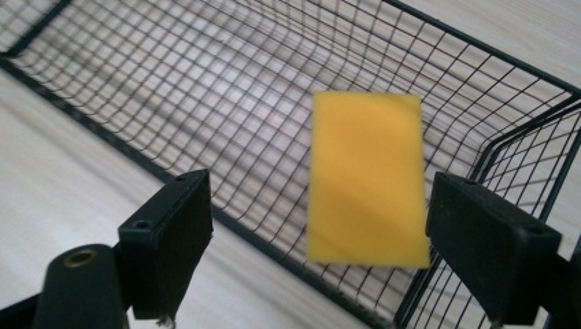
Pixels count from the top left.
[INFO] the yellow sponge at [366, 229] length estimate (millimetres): 104
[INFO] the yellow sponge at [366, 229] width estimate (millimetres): 66
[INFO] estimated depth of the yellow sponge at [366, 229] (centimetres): 17
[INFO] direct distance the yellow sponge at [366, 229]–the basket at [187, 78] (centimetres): 18
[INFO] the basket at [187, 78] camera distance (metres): 0.24
